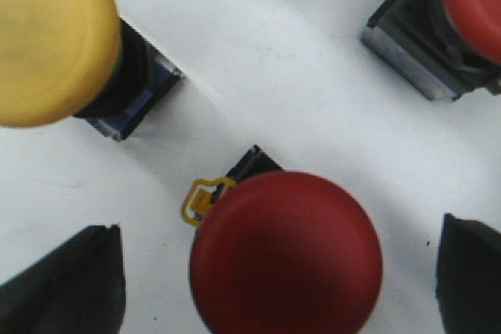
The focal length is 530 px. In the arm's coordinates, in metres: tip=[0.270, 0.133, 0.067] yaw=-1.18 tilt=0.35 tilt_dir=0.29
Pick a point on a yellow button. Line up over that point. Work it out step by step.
Yellow button: pixel (27, 22)
Going straight down, the gripper lands at: (277, 288)
Offset right in the picture ≈ -0.051 m
Offset up in the picture ≈ 0.053 m
Picture right, in the arm's axes = (cos(yaw), sin(yaw)) = (cos(-1.18), sin(-1.18)) = (0.381, -0.925)
Picture up, in the arm's axes = (-sin(yaw), cos(yaw)) = (0.925, 0.381)
Move = offset right × picture right + offset up × picture up = -0.051 × (0.381, -0.925) + 0.053 × (0.925, 0.381) = (0.030, 0.067) m
Target = tip + move = (0.270, 0.133) + (0.030, 0.067) = (0.300, 0.200) m
Distance to move = √(0.030² + 0.067²) = 0.073 m
Already lined up (within 0.02 m)? 0.073 ≥ 0.02, so no
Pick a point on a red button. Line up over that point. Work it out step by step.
Red button: pixel (286, 266)
Going straight down, the gripper lands at: (277, 288)
Offset right in the picture ≈ 0.001 m
Offset up in the picture ≈ 0.008 m
Picture right, in the arm's axes = (cos(yaw), sin(yaw)) = (cos(-1.18), sin(-1.18)) = (0.381, -0.925)
Picture up, in the arm's axes = (-sin(yaw), cos(yaw)) = (0.925, 0.381)
Move = offset right × picture right + offset up × picture up = 0.001 × (0.381, -0.925) + 0.008 × (0.925, 0.381) = (0.008, 0.002) m
Target = tip + move = (0.270, 0.133) + (0.008, 0.002) = (0.278, 0.135) m
Distance to move = √(0.008² + 0.002²) = 0.008 m
Already lined up (within 0.02 m)? 0.008 < 0.02, so yes
